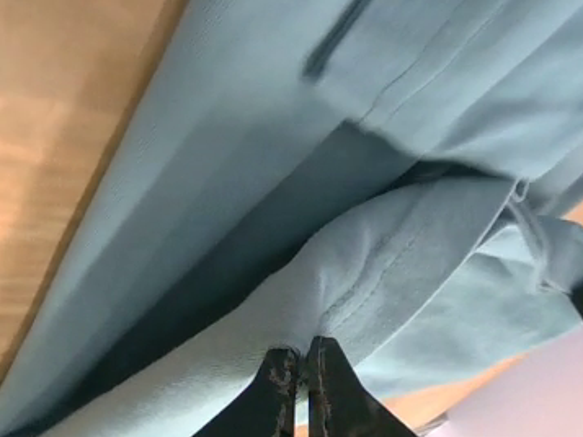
Which is at a greater distance from the camera, the spot at column 332, row 66 or the spot at column 516, row 114? Reply in plain English.
Answer:
Given the spot at column 332, row 66 and the spot at column 516, row 114, the farther one from the lens is the spot at column 516, row 114.
The spot at column 493, row 421 or the spot at column 405, row 237, farther from camera? Reply in plain English.
Answer:
In this photo, of the spot at column 493, row 421 and the spot at column 405, row 237, the more distant one is the spot at column 493, row 421.
Tell me the distance between the camera and the spot at column 134, row 242. Roughly is fine. Reply in plain English.
Answer:
The scene depth at the spot at column 134, row 242 is 0.18 metres.
How long would a straight line from the spot at column 405, row 237 to the spot at column 332, row 66 be? Roughly is fine. Reply in plain English.
Answer:
Measured in 3D, the distance from the spot at column 405, row 237 to the spot at column 332, row 66 is 0.06 metres.
What is the depth value of the spot at column 368, row 162? Roughly is fine. Reply in plain English.
Answer:
From where the picture was taken, the spot at column 368, row 162 is about 0.19 metres away.
How far does the spot at column 165, row 216 lie from the point of view of this shot? Roughly is fine. Reply in plain English.
Answer:
The spot at column 165, row 216 sits 0.18 metres from the camera.
